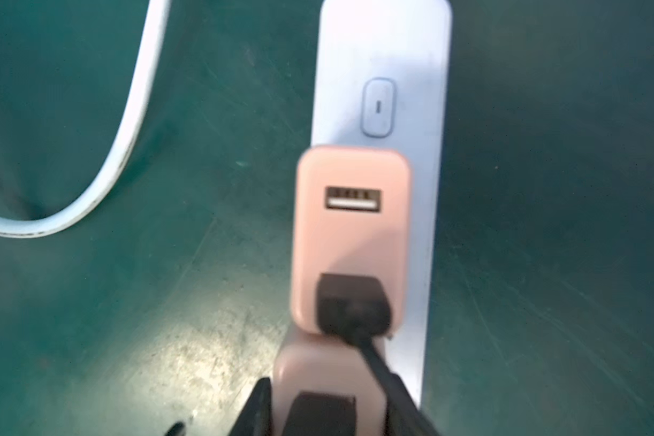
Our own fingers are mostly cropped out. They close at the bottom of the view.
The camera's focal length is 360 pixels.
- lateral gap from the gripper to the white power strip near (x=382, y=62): right: 1.5 centimetres
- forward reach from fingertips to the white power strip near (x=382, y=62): 6.6 centimetres
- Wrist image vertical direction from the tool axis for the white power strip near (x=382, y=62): up
